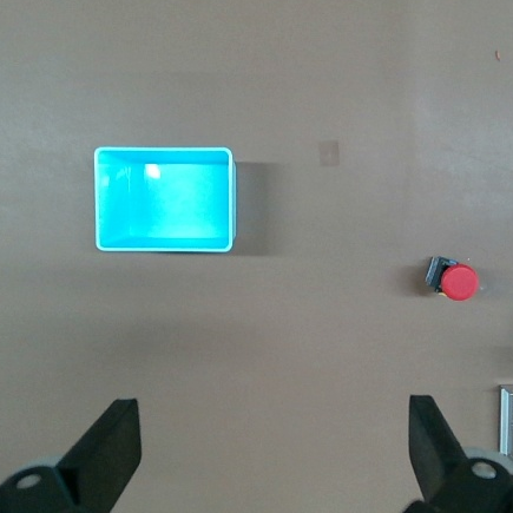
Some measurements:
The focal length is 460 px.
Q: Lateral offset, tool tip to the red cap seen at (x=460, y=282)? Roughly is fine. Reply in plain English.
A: Roughly 170 millimetres right.
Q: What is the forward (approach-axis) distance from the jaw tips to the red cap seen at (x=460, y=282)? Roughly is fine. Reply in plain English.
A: 309 millimetres ahead.
